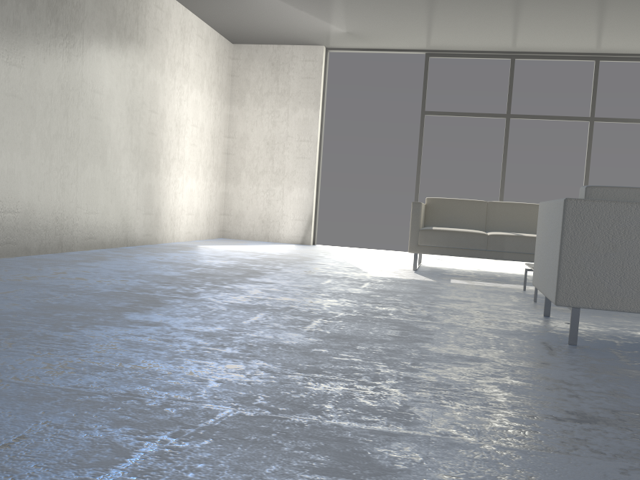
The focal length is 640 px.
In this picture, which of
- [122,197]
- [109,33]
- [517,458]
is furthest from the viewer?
[122,197]

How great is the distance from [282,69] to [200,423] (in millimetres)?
7164

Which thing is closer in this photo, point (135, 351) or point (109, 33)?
point (135, 351)

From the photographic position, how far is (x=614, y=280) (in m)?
2.51

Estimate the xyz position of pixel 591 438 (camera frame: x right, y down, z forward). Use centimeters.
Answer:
(63, 46, 145)

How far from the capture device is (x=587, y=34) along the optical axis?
6.68 meters

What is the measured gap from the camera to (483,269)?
240 inches

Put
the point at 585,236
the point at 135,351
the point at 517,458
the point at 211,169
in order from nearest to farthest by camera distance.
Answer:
the point at 517,458
the point at 135,351
the point at 585,236
the point at 211,169

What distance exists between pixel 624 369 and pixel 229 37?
22.3 ft

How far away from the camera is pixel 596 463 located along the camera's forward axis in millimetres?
1299

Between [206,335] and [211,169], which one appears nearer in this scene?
[206,335]

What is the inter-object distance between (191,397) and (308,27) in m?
6.29

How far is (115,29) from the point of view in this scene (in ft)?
18.0

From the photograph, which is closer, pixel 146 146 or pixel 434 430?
pixel 434 430

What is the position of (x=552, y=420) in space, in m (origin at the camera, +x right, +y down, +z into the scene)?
(0.58, 0.45, 1.57)

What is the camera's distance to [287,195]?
8126mm

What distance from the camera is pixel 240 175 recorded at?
27.1ft

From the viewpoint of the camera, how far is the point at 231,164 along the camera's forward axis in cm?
826

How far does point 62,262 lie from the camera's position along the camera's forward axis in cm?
434

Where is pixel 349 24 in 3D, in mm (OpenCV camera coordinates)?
(317, -2352, 6950)

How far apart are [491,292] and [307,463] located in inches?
128

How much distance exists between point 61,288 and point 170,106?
3.81 metres

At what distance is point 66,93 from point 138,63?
3.88 feet
